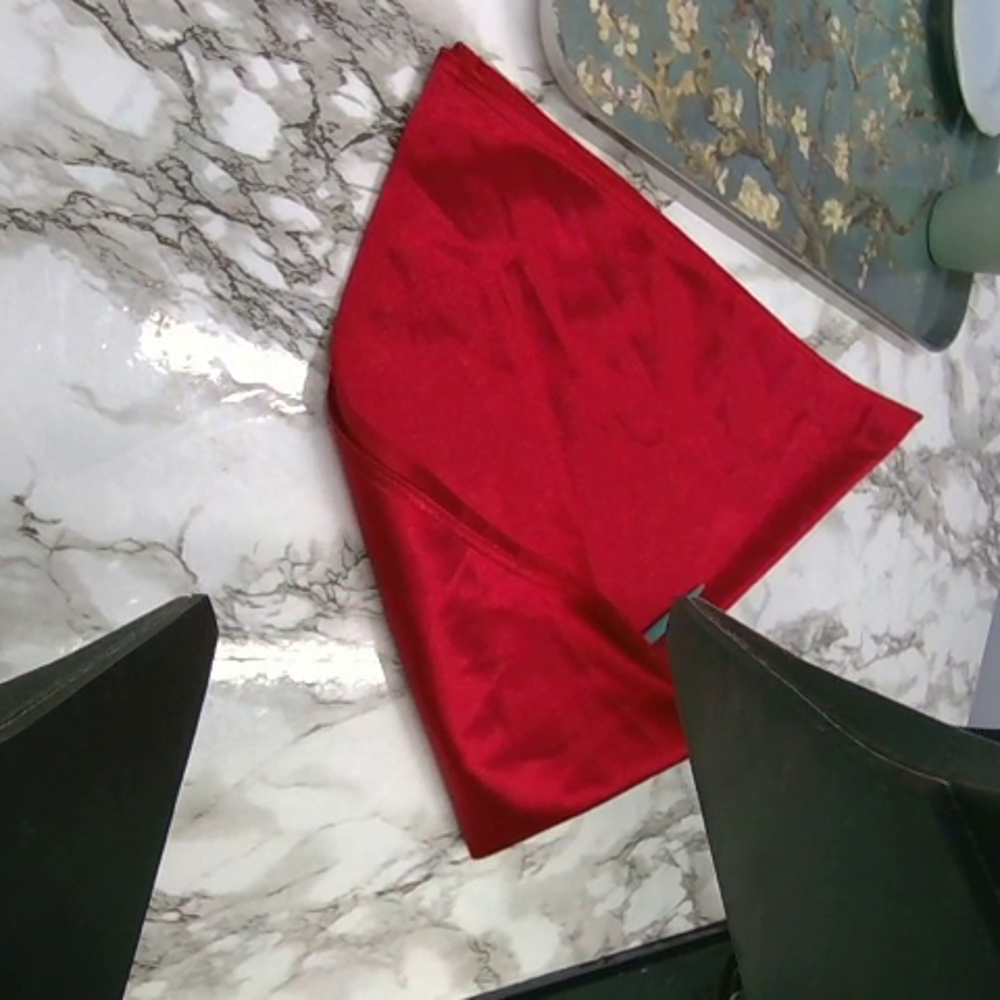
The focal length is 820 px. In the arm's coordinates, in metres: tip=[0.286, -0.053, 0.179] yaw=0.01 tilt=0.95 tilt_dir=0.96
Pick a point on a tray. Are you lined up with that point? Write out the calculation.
Tray: at (738, 126)
Going straight down, the gripper lands at: (150, 510)
Offset right in the picture ≈ 0.309 m
Offset up in the picture ≈ 0.176 m
Picture right, in the arm's axes = (cos(yaw), sin(yaw)) = (cos(0.01), sin(0.01)) = (1.000, 0.010)
Picture up, in the arm's axes = (-sin(yaw), cos(yaw)) = (-0.010, 1.000)
Move = offset right * picture right + offset up * picture up = 0.309 * (1.000, 0.010) + 0.176 * (-0.010, 1.000) = (0.307, 0.179) m
New position = tip + move = (0.286, -0.053) + (0.307, 0.179) = (0.593, 0.126) m
Length of the move = sqrt(0.307^2 + 0.179^2) = 0.355 m
Lined up (within 0.02 m)? 0.355 >= 0.02, so no
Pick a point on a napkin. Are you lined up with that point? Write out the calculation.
Napkin: at (590, 457)
Going straight down, the gripper lands at: (150, 510)
Offset right in the picture ≈ 0.211 m
Offset up in the picture ≈ 0.006 m
Picture right, in the arm's axes = (cos(yaw), sin(yaw)) = (cos(0.01), sin(0.01)) = (1.000, 0.010)
Picture up, in the arm's axes = (-sin(yaw), cos(yaw)) = (-0.010, 1.000)
Move = offset right * picture right + offset up * picture up = 0.211 * (1.000, 0.010) + 0.006 * (-0.010, 1.000) = (0.211, 0.008) m
New position = tip + move = (0.286, -0.053) + (0.211, 0.008) = (0.497, -0.045) m
Length of the move = sqrt(0.211^2 + 0.008^2) = 0.211 m
Lined up (within 0.02 m)? 0.211 >= 0.02, so no
